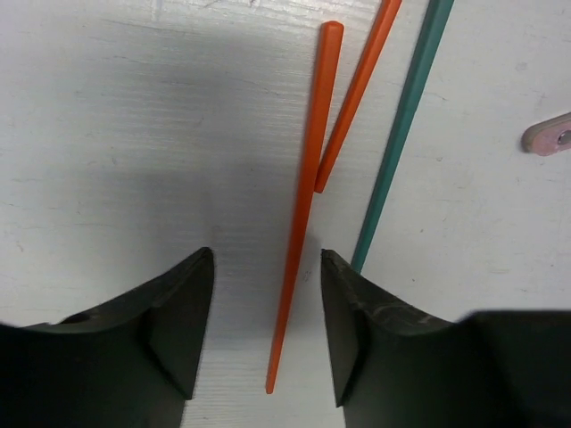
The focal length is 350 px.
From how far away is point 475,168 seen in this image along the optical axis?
150mm

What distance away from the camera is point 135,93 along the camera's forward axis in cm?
12.1

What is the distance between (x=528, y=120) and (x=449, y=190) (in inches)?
1.61

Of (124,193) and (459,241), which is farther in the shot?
(459,241)

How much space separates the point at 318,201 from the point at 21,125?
11.3 centimetres

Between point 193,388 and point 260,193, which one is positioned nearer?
point 193,388

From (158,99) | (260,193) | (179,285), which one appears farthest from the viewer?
(260,193)

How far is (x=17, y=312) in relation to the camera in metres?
0.158

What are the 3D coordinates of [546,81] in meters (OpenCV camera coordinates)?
(0.105, -0.053, 0.136)

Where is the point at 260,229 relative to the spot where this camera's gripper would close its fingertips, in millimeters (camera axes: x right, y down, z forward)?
(-3, -11, 3)

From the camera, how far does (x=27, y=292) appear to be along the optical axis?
6.04 inches

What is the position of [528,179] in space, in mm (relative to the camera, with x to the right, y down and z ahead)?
(113, -17, 156)

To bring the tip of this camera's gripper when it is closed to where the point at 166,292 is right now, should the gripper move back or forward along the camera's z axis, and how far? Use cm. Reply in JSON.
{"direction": "back", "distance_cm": 5.5}

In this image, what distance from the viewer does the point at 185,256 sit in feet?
0.505

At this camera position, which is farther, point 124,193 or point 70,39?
point 124,193

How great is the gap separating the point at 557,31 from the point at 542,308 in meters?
0.148

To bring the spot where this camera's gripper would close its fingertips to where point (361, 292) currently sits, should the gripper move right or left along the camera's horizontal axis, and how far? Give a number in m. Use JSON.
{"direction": "right", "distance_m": 0.028}

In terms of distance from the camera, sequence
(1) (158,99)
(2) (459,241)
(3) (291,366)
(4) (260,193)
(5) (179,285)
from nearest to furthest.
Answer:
(5) (179,285) → (1) (158,99) → (4) (260,193) → (2) (459,241) → (3) (291,366)

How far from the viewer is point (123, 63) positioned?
116 mm

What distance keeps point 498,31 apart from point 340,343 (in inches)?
4.84

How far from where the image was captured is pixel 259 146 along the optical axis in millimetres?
135

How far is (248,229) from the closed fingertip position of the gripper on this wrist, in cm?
1.4

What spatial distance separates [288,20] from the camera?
0.116 m

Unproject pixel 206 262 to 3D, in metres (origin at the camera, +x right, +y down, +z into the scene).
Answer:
(-0.027, 0.017, 0.131)

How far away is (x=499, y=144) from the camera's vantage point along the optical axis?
14.6 centimetres

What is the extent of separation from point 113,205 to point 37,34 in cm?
6.2

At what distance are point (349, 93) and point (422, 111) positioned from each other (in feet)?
0.102
